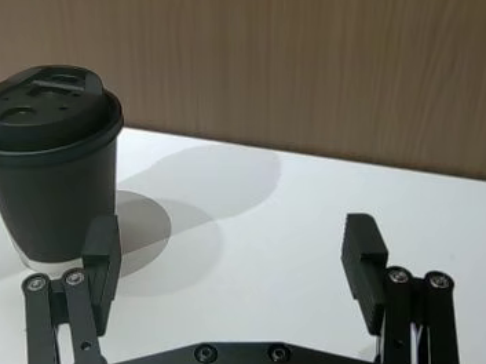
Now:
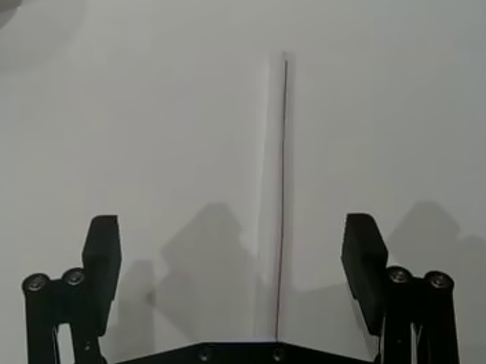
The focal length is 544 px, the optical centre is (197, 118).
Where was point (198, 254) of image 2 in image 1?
out of view
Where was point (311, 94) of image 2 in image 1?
hidden
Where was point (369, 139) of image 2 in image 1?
[476, 348]
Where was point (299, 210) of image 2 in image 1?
out of view
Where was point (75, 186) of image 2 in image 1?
out of view
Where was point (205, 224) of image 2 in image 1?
out of view
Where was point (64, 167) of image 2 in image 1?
out of view
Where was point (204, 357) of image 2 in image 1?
on the gripper
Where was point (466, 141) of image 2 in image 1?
out of view
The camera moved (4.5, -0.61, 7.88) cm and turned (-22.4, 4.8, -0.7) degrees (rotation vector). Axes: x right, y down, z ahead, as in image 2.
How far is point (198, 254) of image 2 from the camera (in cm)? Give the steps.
In image 1: out of view, so can't triangulate
Estimated depth ~ 21.1 cm
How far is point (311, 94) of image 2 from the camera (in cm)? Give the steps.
In image 1: hidden, so can't triangulate
Estimated depth ~ 26.5 cm
